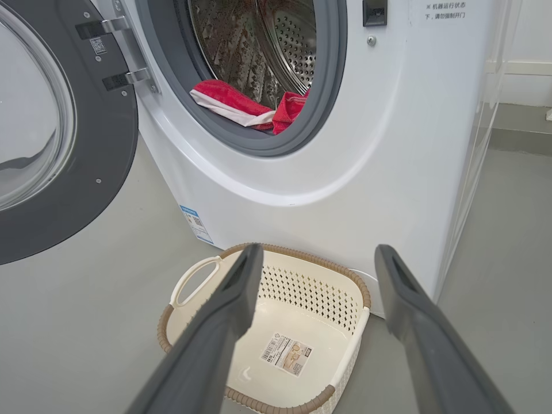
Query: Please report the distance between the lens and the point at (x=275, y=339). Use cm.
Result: 48.8 cm
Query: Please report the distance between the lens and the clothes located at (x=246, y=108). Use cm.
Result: 47.7 cm
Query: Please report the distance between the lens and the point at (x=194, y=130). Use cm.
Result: 50.0 cm
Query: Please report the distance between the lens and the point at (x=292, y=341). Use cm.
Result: 47.7 cm
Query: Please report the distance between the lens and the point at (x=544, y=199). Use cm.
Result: 58.3 cm
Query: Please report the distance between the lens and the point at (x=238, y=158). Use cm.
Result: 47.4 cm
